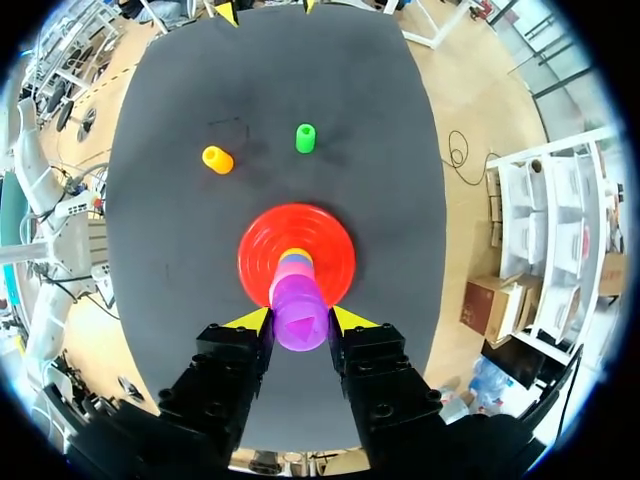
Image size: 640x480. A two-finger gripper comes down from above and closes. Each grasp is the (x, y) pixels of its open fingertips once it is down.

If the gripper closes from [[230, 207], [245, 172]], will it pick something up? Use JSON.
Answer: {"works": false, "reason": "misses"}

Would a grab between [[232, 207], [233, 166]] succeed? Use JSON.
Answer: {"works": false, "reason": "finger_hits_object"}

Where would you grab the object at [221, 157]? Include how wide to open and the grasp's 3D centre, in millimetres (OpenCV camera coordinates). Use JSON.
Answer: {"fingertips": [[211, 176], [230, 147]], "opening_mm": 50, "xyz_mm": [-129, -106, 280]}

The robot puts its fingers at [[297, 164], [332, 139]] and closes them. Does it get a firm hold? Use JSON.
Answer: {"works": false, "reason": "slips"}

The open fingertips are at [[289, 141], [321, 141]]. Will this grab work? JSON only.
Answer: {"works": true}

